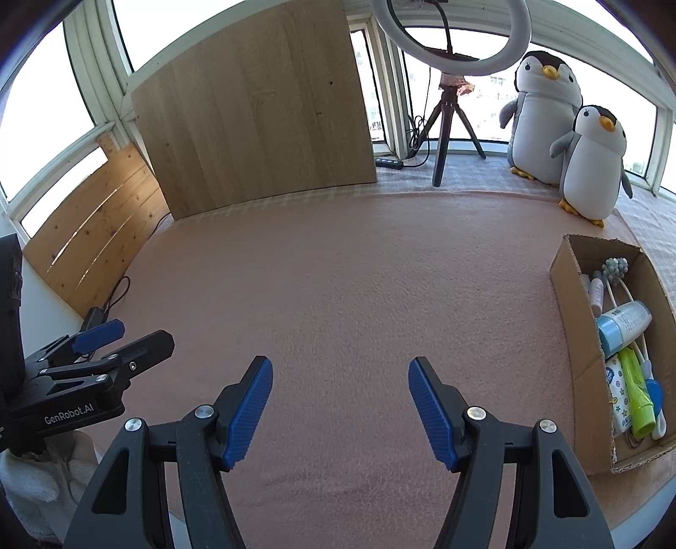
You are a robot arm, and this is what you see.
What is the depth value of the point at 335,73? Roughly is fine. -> 33 centimetres, roughly.
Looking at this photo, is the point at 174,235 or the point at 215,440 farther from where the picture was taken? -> The point at 174,235 is further away.
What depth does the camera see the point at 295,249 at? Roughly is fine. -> Close to 39 centimetres.
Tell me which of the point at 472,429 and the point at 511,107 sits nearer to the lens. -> The point at 472,429 is in front.
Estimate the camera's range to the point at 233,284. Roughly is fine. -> Looks like 37 centimetres.
